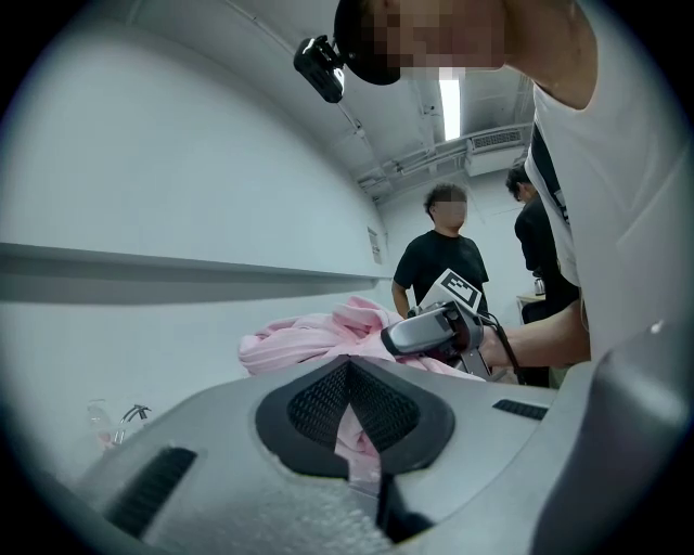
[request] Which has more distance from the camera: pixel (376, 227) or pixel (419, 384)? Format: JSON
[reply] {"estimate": "pixel (376, 227)"}
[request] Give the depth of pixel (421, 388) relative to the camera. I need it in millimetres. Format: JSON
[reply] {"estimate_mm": 63}
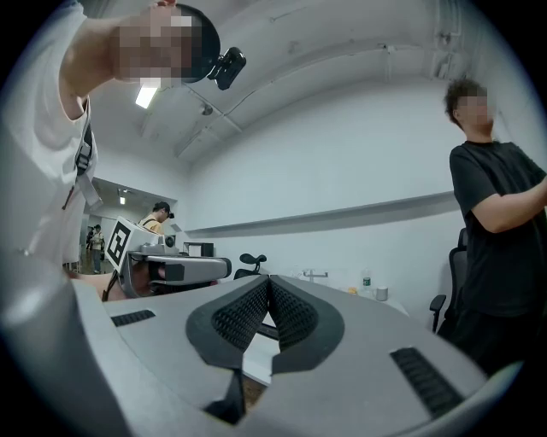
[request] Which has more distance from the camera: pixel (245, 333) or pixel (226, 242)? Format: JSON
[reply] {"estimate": "pixel (226, 242)"}
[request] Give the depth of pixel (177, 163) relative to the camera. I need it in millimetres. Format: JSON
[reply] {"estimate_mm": 2572}
